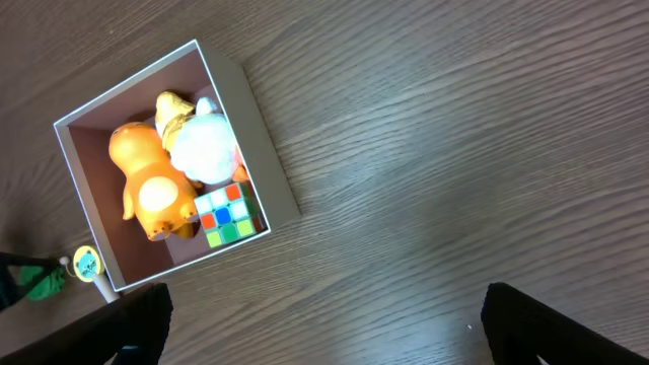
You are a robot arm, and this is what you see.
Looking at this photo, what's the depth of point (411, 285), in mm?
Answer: 358
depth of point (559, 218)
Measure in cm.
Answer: 32.1
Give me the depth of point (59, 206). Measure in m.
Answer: 0.471
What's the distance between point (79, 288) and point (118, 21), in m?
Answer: 0.376
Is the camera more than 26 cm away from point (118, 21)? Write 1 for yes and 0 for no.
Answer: 1
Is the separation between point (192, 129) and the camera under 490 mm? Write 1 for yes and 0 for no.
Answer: 1
